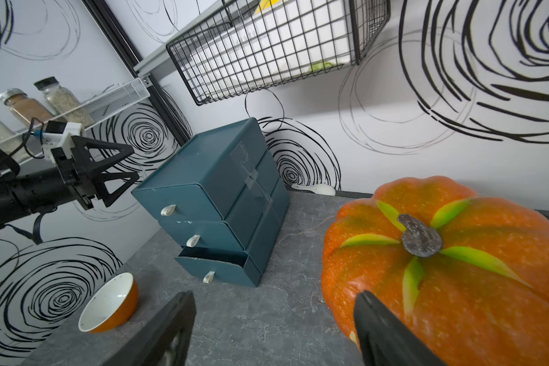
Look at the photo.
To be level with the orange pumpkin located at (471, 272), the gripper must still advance 2.4 inches.
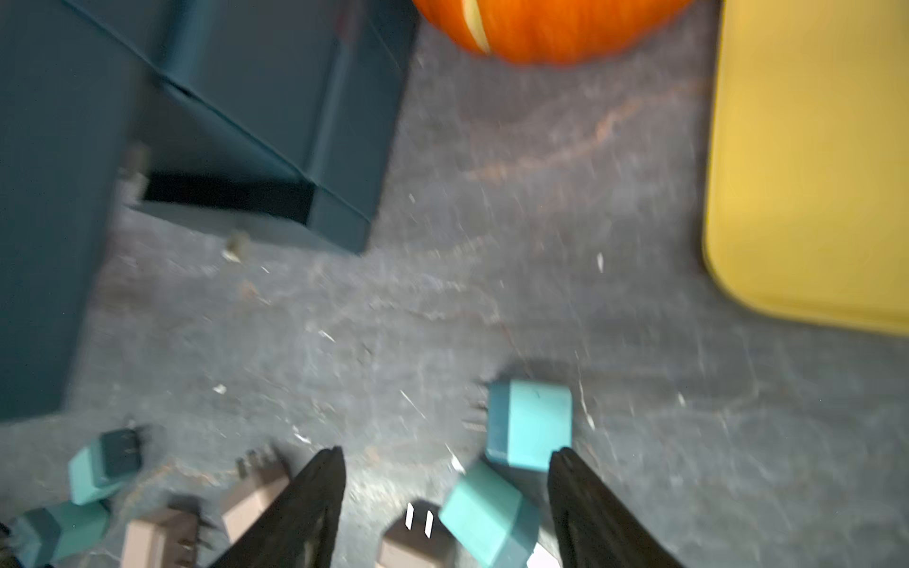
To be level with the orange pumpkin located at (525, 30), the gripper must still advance 6.1 inches.
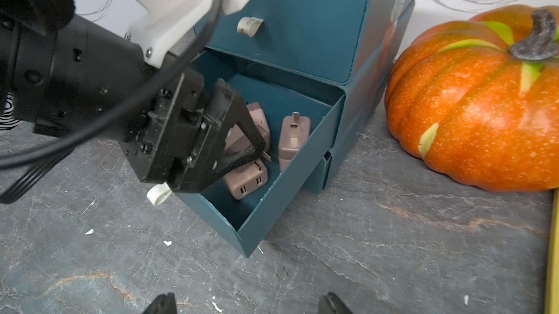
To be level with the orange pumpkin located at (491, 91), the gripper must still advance 6.7 inches.
